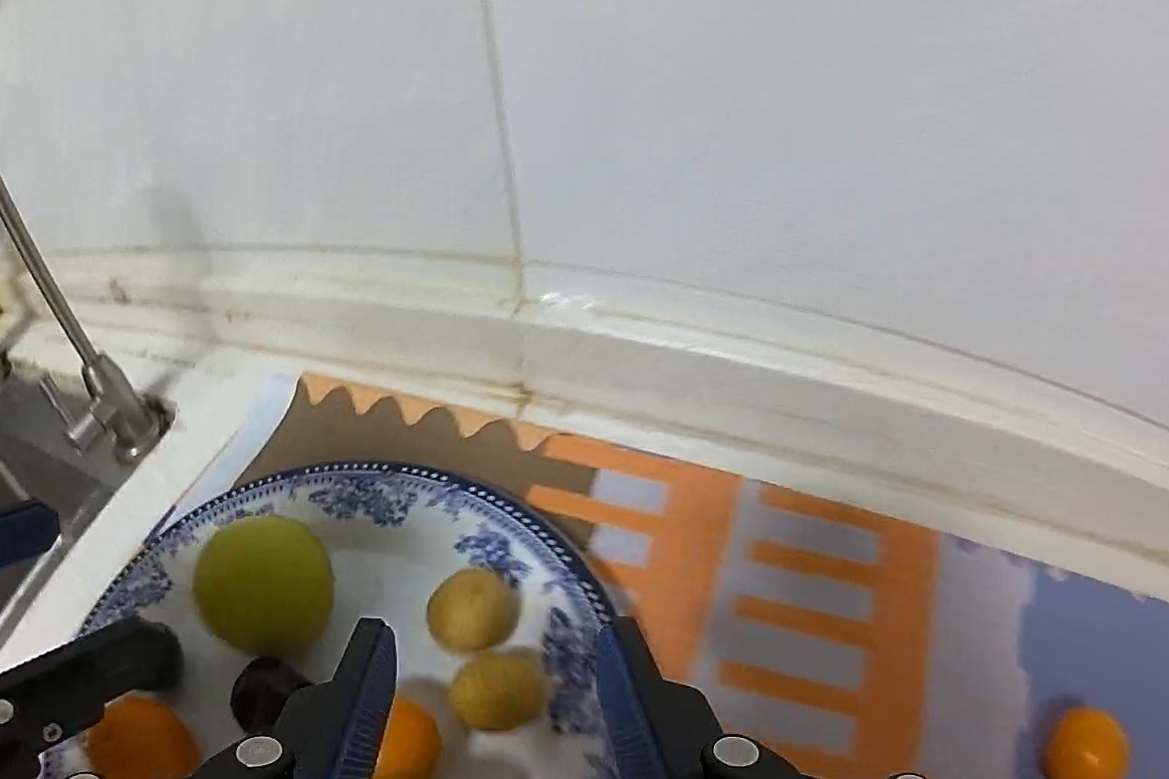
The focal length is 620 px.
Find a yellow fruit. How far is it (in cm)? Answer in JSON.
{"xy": [472, 608], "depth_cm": 19.1}
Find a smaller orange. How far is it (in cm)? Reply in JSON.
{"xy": [411, 744], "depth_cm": 15.9}
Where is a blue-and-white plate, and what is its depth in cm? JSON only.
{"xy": [394, 527], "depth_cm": 23.3}
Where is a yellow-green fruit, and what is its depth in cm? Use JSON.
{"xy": [265, 581], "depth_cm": 18.0}
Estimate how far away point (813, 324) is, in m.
0.212
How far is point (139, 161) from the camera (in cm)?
28.5
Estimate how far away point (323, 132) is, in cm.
23.5
